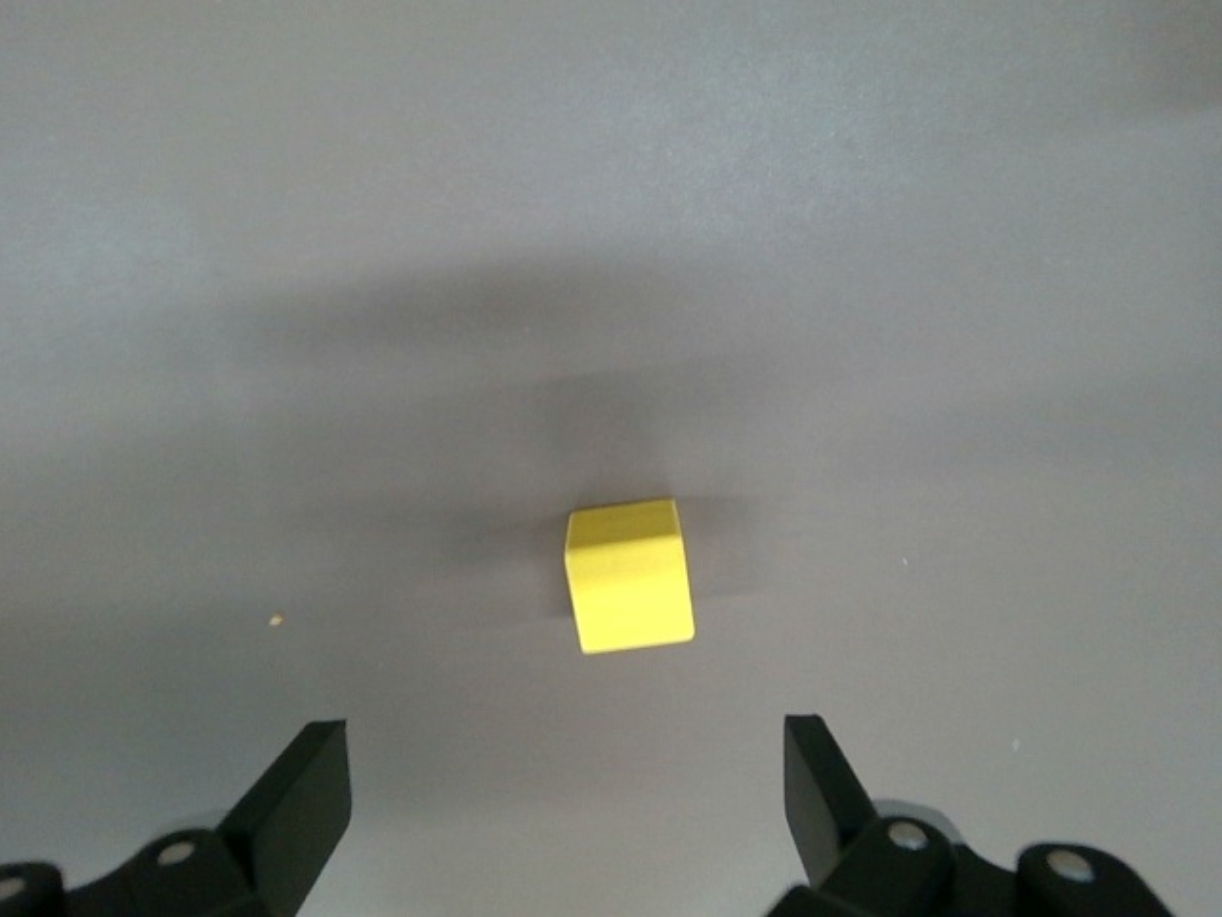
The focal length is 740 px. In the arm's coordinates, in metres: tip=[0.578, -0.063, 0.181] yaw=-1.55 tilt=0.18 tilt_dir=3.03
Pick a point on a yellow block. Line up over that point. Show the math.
Yellow block: pixel (629, 574)
Spot straight below the gripper: (597, 470)
Gap right in the image ≈ 0.014 m
Gap up in the image ≈ -0.031 m
Image right, in the arm's axes = (cos(yaw), sin(yaw)) = (cos(-1.55), sin(-1.55)) = (0.021, -1.000)
Image up, in the arm's axes = (-sin(yaw), cos(yaw)) = (1.000, 0.021)
Move = gap right × image right + gap up × image up = 0.014 × (0.021, -1.000) + (-0.031) × (1.000, 0.021) = (-0.031, -0.015) m
Target = tip + move = (0.578, -0.063) + (-0.031, -0.015) = (0.547, -0.078) m
Distance to move = √((-0.031)² + (-0.015)²) = 0.034 m
Lined up before the move (within 0.02 m)? 0.034 ≥ 0.02, so no
